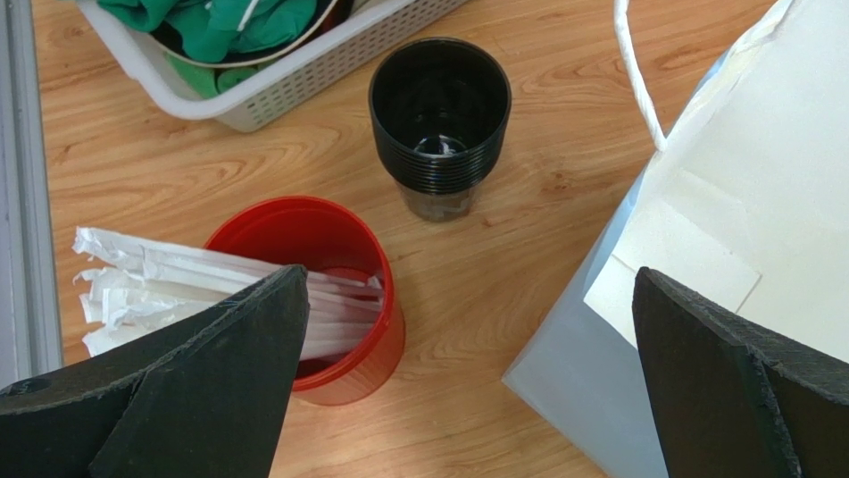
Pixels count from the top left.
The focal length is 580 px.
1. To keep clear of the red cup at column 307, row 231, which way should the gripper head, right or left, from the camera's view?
right
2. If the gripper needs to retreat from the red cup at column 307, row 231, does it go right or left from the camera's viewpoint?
right
